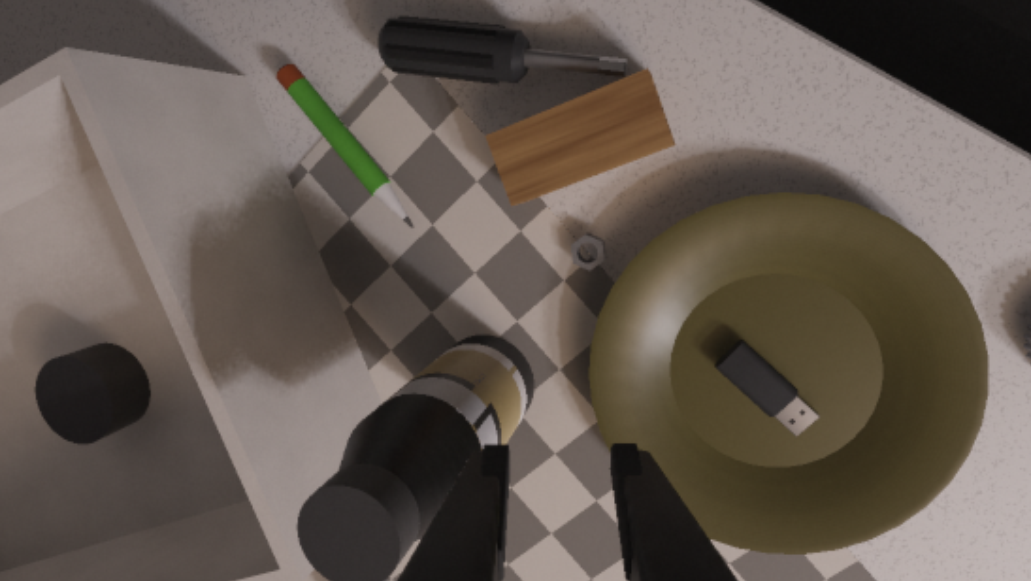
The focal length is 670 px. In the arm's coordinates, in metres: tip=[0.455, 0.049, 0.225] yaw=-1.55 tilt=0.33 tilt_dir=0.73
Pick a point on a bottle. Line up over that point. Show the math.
Bottle: pixel (411, 459)
Spot straight below the gripper: (624, 307)
Offset right in the image ≈ -0.052 m
Offset up in the image ≈ -0.027 m
Image right, in the arm's axes = (cos(yaw), sin(yaw)) = (cos(-1.55), sin(-1.55)) = (0.021, -1.000)
Image up, in the arm's axes = (-sin(yaw), cos(yaw)) = (1.000, 0.021)
Move = offset right × image right + offset up × image up = -0.052 × (0.021, -1.000) + (-0.027) × (1.000, 0.021) = (-0.028, 0.051) m
Target = tip + move = (0.455, 0.049) + (-0.028, 0.051) = (0.427, 0.100) m
Distance to move = √((-0.028)² + 0.051²) = 0.058 m
Lined up before the move (within 0.02 m)? 0.058 ≥ 0.02, so no
